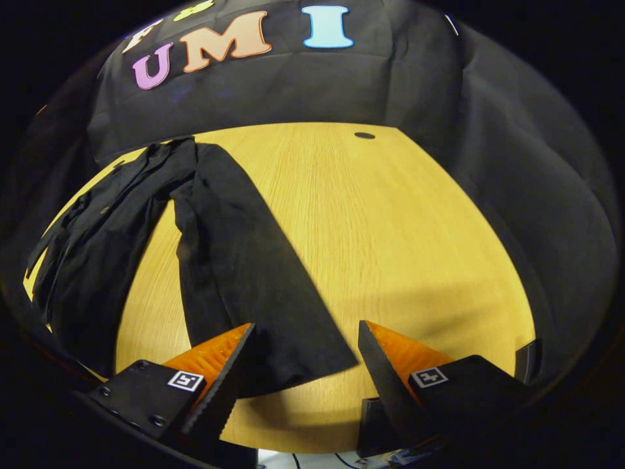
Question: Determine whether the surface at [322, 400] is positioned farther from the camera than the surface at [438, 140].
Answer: No.

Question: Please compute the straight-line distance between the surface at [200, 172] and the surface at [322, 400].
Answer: 41.9cm.

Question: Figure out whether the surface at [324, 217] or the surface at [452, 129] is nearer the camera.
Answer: The surface at [324, 217].

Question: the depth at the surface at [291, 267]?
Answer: 20.5cm.

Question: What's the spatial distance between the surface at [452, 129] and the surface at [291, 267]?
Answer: 82.6cm.

